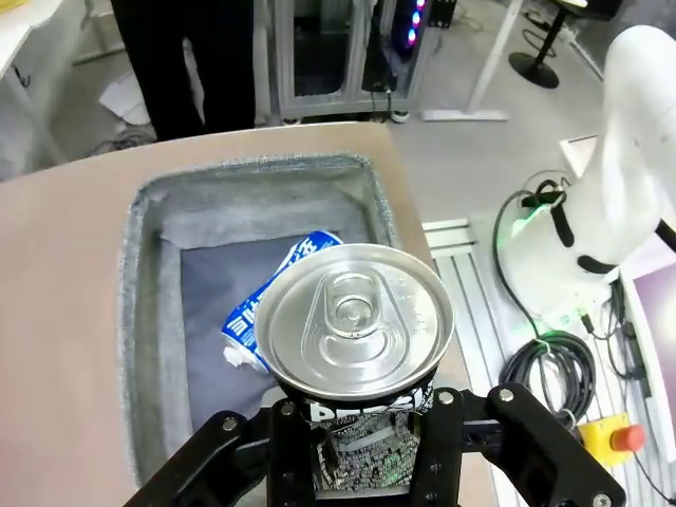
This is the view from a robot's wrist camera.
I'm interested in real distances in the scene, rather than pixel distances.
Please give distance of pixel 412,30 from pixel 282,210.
137.2 centimeters
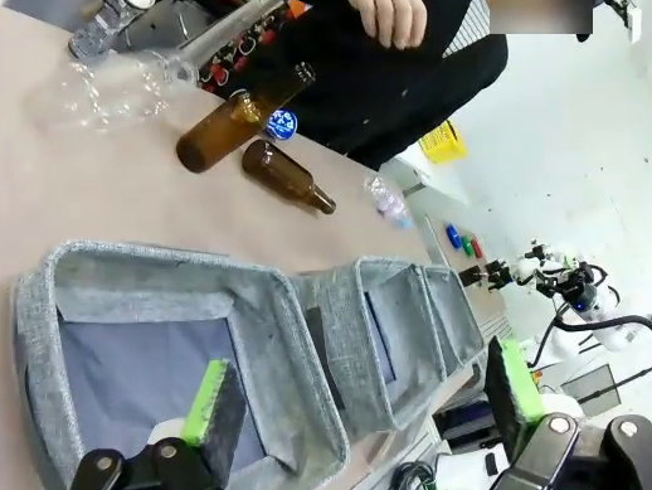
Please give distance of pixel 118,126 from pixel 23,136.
13.2 centimeters
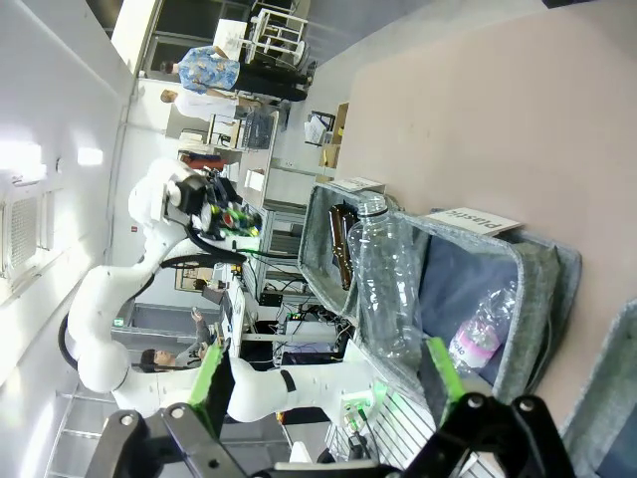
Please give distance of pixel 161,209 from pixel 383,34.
253.7 centimeters
